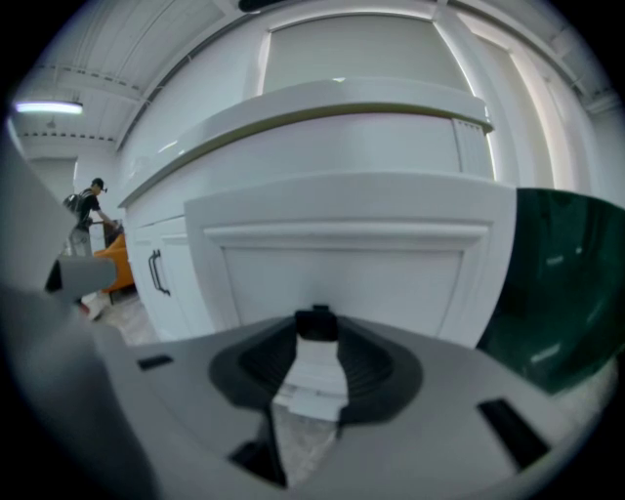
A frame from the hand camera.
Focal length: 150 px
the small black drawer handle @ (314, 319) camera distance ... 11 cm
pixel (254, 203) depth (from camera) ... 11 cm
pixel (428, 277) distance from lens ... 10 cm
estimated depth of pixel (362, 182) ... 9 cm
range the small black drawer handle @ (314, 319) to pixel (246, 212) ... 10 cm
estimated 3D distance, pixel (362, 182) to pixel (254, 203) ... 8 cm
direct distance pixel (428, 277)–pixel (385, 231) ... 6 cm
